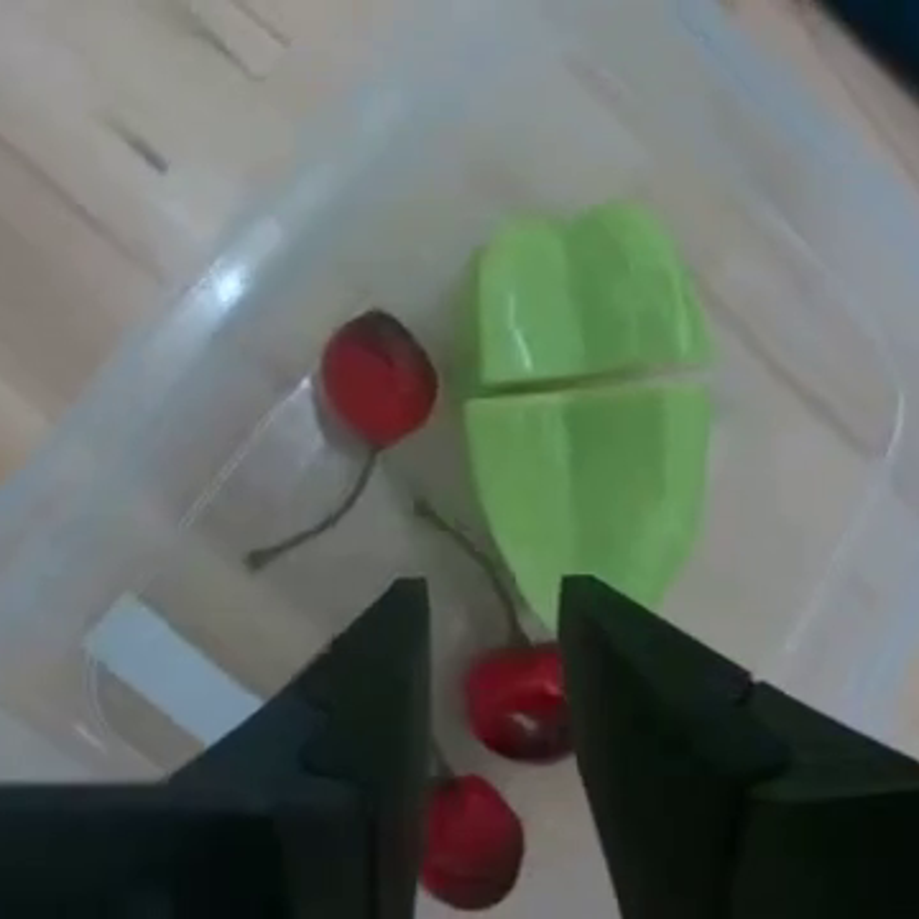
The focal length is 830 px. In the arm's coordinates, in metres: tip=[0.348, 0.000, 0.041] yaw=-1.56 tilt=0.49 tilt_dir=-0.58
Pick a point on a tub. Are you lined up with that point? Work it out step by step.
Tub: at (874, 305)
Where the gripper would land: (385, 566)
Error right in the picture ≈ 0.129 m
Error up in the picture ≈ 0.062 m
Picture right, in the arm's axes = (cos(yaw), sin(yaw)) = (cos(-1.56), sin(-1.56)) = (0.011, -1.000)
Picture up, in the arm's axes = (-sin(yaw), cos(yaw)) = (1.000, 0.011)
Move = error right × picture right + error up × picture up = 0.129 × (0.011, -1.000) + 0.062 × (1.000, 0.011) = (0.063, -0.128) m
Goal = tip + move = (0.348, 0.000) + (0.063, -0.128) = (0.411, -0.128) m
Distance to move = √(0.063² + (-0.128)²) = 0.143 m
Lined up (within 0.02 m)? 0.143 ≥ 0.02, so no
